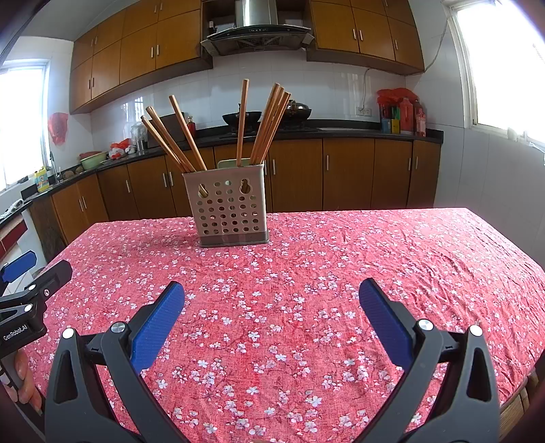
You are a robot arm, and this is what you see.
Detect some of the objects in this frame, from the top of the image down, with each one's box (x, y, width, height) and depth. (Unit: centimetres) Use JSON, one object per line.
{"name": "brown wooden chopstick", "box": [250, 83, 31, 81], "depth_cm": 26.5}
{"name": "red plastic bag", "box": [377, 88, 42, 15], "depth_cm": 146.1}
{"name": "brown wooden chopstick", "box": [255, 92, 36, 72], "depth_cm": 25.3}
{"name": "red plastic bottle", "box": [399, 97, 15, 38], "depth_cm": 142.5}
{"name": "black wok", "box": [282, 100, 30, 24], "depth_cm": 141.9}
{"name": "brown wooden chopstick", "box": [146, 106, 50, 66], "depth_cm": 25.6}
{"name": "red plastic bottle", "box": [415, 106, 11, 31], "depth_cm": 135.5}
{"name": "black wok", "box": [222, 111, 40, 21], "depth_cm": 145.6}
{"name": "perforated plastic utensil holder", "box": [183, 164, 86, 83], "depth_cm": 34.0}

